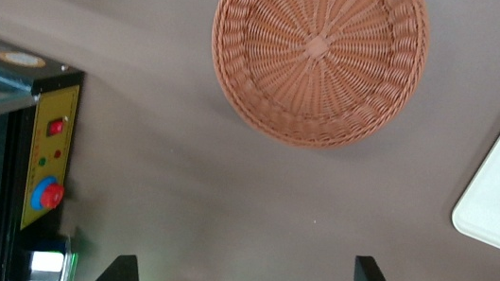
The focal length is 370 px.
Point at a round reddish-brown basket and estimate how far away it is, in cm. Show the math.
Pixel: (321, 20)
Edge pixels: (213, 37), (427, 37)
Apparent span = 427 - 213 = 214 px
Real span ~ 29.0 cm
Distance from the camera = focal length * real span / apparent span = 370 * 29.0 / 214 = 50.1 cm
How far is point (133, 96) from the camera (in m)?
0.609
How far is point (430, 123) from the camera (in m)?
0.570
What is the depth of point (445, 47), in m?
0.535
